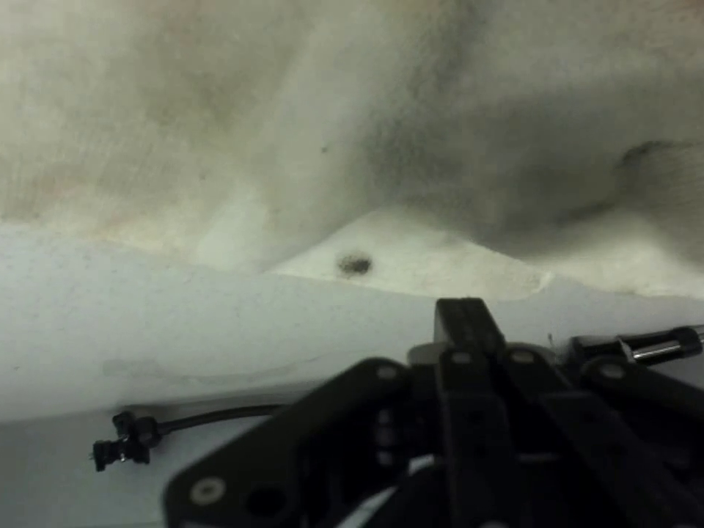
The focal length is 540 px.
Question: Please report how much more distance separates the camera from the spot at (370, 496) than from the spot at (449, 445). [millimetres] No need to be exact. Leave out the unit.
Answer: 26

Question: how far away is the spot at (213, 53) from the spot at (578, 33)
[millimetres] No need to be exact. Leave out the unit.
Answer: 76

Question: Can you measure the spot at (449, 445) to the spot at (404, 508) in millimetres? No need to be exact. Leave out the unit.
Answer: 13

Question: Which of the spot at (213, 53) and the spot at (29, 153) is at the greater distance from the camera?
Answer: spot at (29, 153)

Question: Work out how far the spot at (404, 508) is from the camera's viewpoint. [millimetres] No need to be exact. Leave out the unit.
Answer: 85

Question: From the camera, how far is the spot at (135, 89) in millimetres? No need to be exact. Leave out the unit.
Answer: 119

